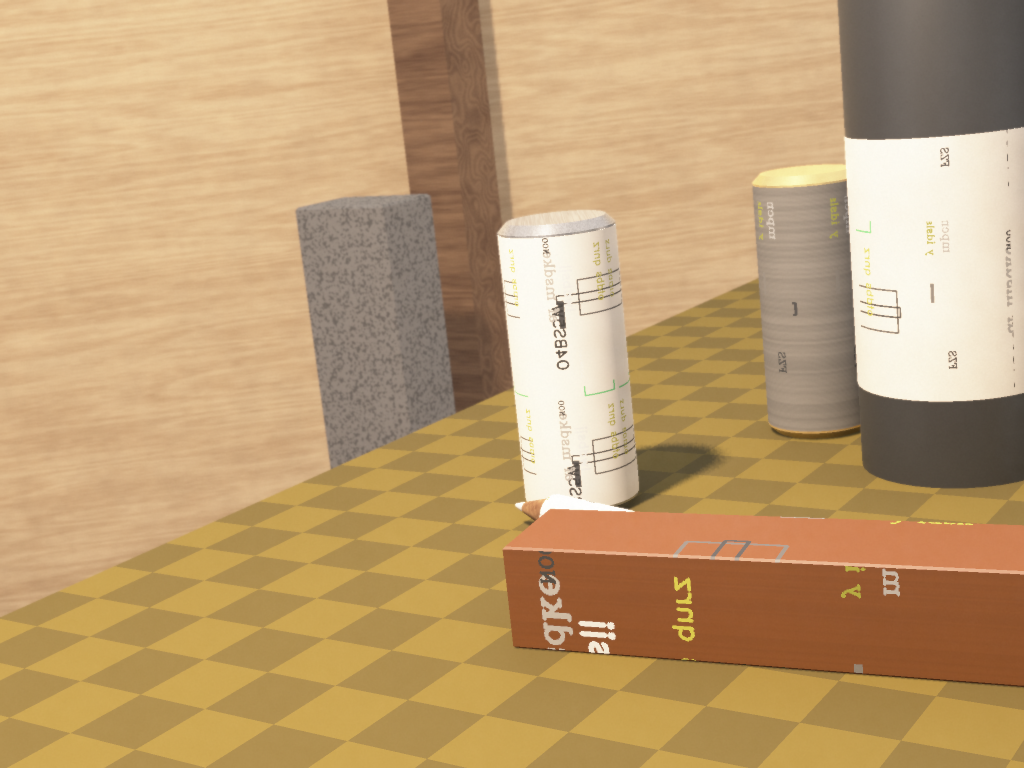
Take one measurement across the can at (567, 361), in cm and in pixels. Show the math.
Real size ~ 5.2 cm
Edges: (512, 366), (627, 356)
Size in the image = sqrt((627 - 512)**2 + (366 - 356)**2) = 115 px
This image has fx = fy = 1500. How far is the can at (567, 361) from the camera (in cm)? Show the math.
Distance = focal length * real size / size in the image = 1500 * 5.2 / 115 = 67.8 cm
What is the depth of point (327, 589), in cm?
62.5
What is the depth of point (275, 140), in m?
3.100
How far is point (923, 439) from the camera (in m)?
0.668
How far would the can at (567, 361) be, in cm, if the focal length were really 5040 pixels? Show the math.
Distance = focal length * real size / size in the image = 5040 * 5.2 / 115 = 227.9 cm
